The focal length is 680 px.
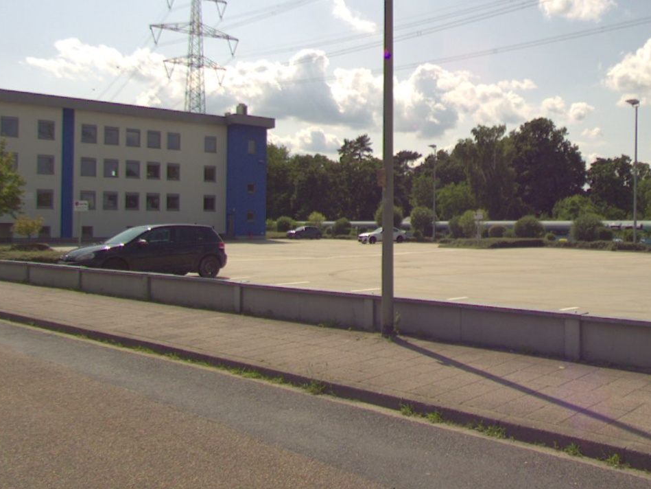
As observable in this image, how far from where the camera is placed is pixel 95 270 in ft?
49.6

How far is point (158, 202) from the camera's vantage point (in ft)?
236

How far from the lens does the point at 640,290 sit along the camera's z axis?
52.1ft

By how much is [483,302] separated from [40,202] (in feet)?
212

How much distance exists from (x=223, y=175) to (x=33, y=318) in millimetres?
64700

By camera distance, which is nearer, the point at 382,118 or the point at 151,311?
the point at 382,118

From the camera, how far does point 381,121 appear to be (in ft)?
27.1

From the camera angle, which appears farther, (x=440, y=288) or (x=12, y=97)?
(x=12, y=97)

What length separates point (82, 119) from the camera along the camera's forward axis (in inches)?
2662

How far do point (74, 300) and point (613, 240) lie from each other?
1354 inches

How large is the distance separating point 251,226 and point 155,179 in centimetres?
1207

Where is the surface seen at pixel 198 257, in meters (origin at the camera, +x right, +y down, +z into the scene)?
(-3.37, 0.32, 19.64)

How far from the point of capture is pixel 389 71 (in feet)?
27.1

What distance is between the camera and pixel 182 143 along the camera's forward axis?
73.2 metres

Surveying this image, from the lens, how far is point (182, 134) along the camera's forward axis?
240ft

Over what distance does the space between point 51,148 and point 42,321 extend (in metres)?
58.9

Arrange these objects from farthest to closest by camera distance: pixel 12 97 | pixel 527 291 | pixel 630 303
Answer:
pixel 12 97
pixel 527 291
pixel 630 303

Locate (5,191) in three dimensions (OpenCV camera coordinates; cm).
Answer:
(-1137, -192, 2698)

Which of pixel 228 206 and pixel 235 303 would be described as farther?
pixel 228 206

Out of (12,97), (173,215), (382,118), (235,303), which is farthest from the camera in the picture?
(173,215)

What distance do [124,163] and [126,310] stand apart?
198 ft

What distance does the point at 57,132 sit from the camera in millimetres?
66427

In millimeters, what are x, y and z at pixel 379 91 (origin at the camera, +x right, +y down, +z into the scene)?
(651, -1774, 8126)
